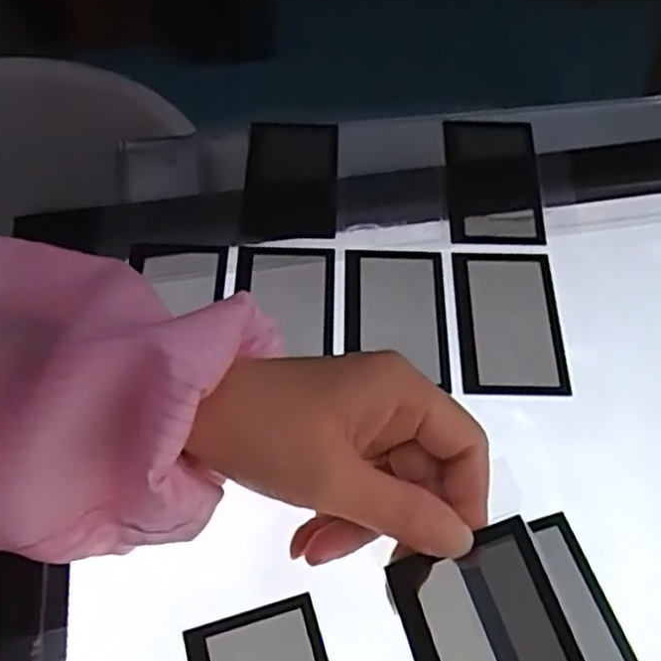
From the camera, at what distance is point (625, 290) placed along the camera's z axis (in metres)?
0.38

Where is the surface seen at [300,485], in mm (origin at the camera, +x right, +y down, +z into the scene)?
(-10, 52, 241)

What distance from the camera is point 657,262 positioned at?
39.2 centimetres

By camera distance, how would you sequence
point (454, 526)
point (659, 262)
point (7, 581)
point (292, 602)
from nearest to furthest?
1. point (454, 526)
2. point (292, 602)
3. point (7, 581)
4. point (659, 262)

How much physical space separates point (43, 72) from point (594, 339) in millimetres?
693

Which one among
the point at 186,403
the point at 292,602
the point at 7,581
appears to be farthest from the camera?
the point at 7,581

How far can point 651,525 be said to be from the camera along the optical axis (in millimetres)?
328

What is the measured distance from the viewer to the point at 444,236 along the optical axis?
15.66 inches

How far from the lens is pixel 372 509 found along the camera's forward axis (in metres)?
0.24

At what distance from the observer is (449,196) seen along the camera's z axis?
40.5cm

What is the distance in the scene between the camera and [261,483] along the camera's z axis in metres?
0.24

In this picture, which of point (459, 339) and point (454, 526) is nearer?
point (454, 526)

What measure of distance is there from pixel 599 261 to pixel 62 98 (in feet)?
2.07

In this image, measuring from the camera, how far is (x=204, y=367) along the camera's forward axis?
9.17 inches

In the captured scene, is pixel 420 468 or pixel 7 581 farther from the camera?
pixel 7 581

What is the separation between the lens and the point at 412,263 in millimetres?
382

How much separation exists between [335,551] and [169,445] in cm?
7.9

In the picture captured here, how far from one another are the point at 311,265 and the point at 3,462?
0.612 feet

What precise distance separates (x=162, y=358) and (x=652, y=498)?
23.8 cm

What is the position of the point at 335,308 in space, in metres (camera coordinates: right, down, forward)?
(0.003, -0.012, 0.370)

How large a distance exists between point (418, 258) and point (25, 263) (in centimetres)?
19.4

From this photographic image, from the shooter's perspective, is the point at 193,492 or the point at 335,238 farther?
the point at 335,238

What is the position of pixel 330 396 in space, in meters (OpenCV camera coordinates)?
(0.000, 0.023, 0.248)
